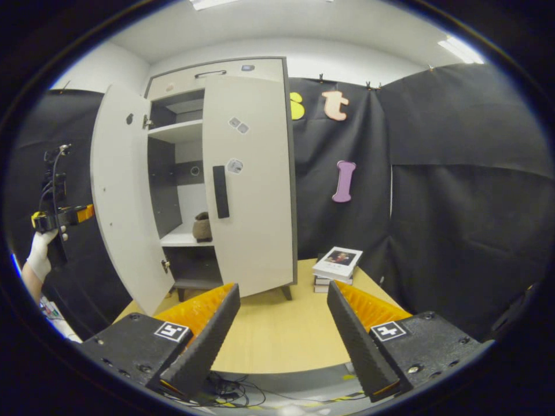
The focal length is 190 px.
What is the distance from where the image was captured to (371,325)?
0.07 metres

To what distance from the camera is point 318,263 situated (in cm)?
81.3

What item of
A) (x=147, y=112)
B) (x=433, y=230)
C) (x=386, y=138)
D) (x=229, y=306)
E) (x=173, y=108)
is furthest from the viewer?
(x=386, y=138)

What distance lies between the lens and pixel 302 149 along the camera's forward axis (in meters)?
1.09

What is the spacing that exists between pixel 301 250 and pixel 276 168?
80.4 centimetres

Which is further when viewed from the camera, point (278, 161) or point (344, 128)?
point (344, 128)

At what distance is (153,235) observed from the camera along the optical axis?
52.2 cm

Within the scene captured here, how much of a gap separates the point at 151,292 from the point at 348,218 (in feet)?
3.80

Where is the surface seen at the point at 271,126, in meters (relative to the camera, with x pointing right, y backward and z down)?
(-0.017, -0.497, -0.270)

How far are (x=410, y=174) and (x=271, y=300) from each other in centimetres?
110.0

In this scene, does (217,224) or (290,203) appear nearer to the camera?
(217,224)

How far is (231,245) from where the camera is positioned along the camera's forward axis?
20.27 inches

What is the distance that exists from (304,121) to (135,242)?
1145 millimetres

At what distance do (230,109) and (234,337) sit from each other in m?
0.80

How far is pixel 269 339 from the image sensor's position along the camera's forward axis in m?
0.45

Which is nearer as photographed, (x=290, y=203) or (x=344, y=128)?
(x=290, y=203)

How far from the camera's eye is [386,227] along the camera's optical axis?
3.769 ft

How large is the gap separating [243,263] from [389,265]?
117.4 centimetres

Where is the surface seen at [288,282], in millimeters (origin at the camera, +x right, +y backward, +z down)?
(40, -633, 309)

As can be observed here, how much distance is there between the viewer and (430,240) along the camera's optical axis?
2.601 feet

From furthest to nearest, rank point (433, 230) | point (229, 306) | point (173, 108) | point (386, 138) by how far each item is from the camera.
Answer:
point (386, 138), point (433, 230), point (173, 108), point (229, 306)

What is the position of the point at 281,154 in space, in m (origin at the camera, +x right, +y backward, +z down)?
(0.012, -0.527, -0.180)

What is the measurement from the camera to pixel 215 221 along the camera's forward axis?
483mm
